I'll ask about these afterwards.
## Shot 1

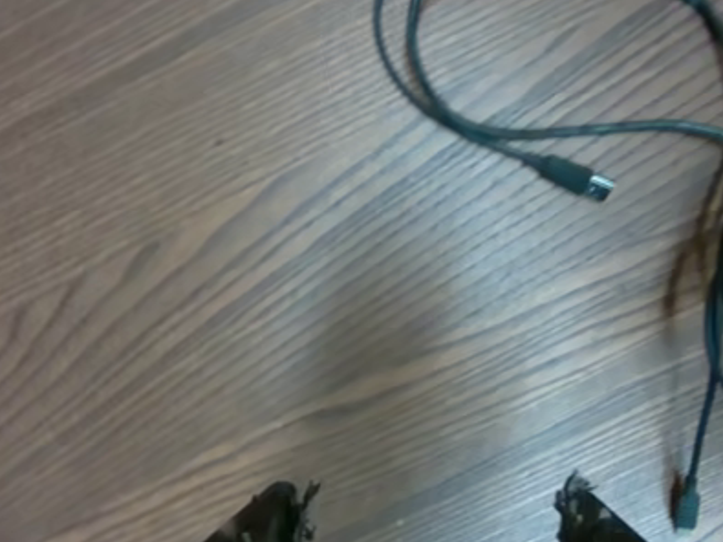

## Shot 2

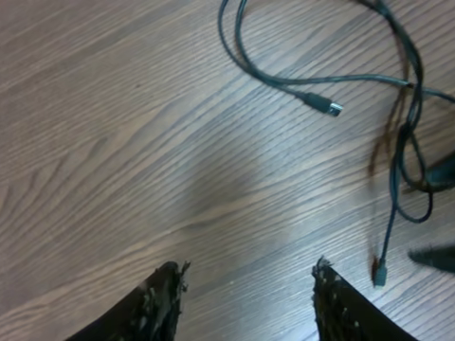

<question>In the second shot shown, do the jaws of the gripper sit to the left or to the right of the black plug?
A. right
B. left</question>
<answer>B</answer>
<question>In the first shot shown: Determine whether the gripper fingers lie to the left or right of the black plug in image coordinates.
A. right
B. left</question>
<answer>B</answer>
